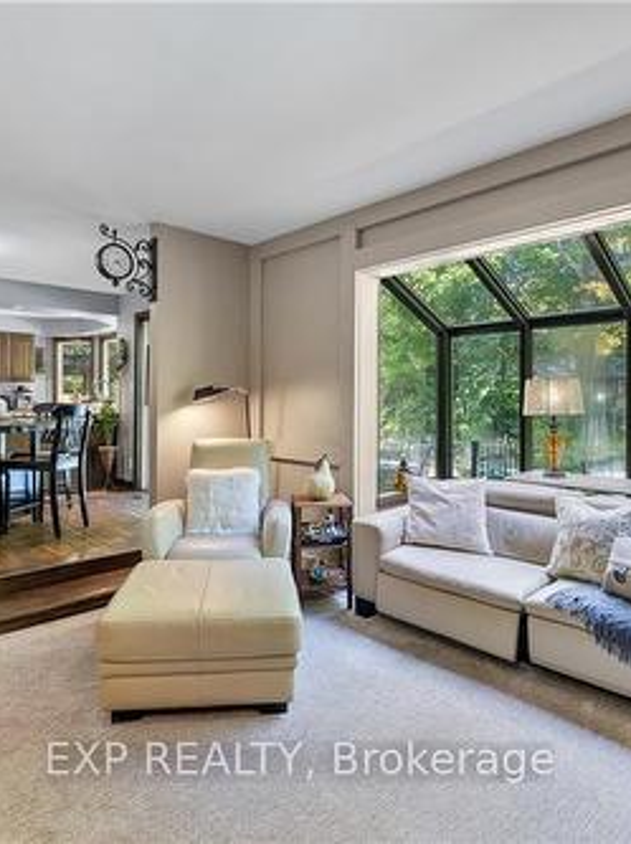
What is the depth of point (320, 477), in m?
3.588
